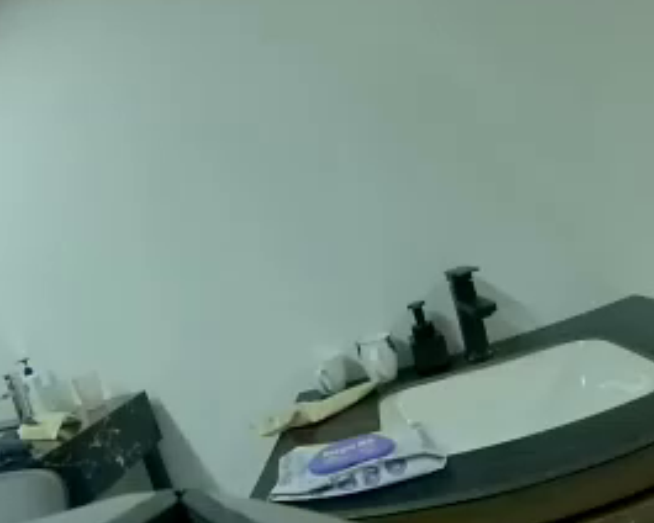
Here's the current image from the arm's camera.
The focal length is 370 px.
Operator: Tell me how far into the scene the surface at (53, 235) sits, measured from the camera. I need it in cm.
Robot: Approximately 90.0 centimeters
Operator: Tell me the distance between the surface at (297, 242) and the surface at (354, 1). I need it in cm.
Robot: Approximately 58.0 centimeters
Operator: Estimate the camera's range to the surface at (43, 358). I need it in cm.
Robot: Approximately 91.0 centimeters
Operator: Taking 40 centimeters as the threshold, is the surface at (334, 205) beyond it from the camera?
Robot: Yes
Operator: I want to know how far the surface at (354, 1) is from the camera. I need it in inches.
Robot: Approximately 32.8 inches
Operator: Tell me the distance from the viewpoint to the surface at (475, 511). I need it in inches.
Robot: Approximately 14.4 inches
